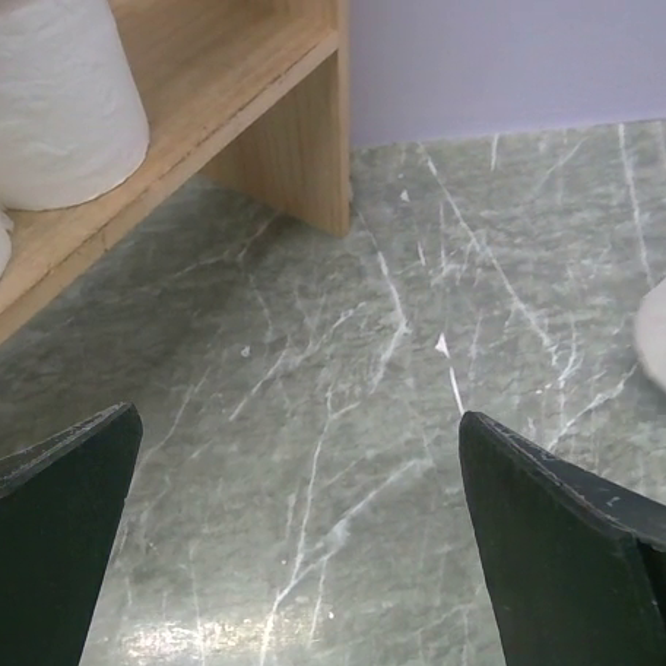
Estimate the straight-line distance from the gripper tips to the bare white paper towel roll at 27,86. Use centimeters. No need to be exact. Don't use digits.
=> Twenty-two centimetres.
